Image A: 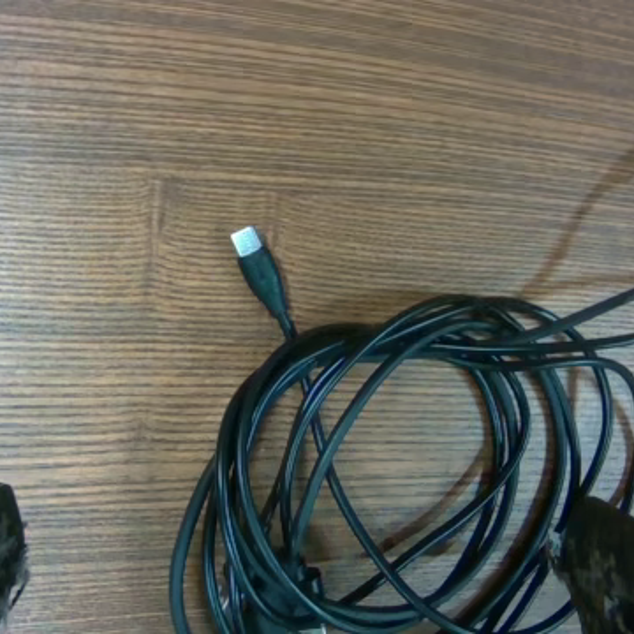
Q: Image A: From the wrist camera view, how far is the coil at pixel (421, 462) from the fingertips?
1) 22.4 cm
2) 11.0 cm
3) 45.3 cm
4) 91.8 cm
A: 2) 11.0 cm
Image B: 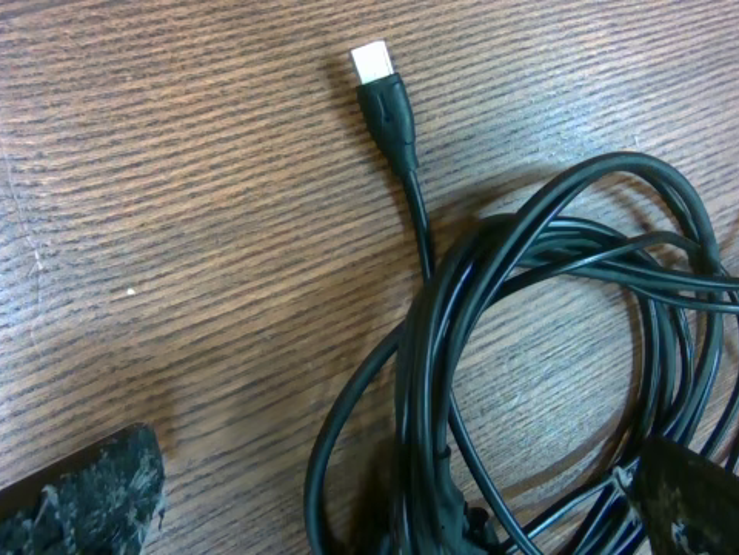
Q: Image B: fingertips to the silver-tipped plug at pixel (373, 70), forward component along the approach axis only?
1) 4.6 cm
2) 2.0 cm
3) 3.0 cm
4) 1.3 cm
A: 1) 4.6 cm
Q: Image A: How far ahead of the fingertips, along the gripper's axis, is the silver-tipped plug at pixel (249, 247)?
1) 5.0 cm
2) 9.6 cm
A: 2) 9.6 cm
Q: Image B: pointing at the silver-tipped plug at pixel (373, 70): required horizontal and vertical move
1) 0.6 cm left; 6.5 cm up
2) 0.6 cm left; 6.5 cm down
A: 1) 0.6 cm left; 6.5 cm up
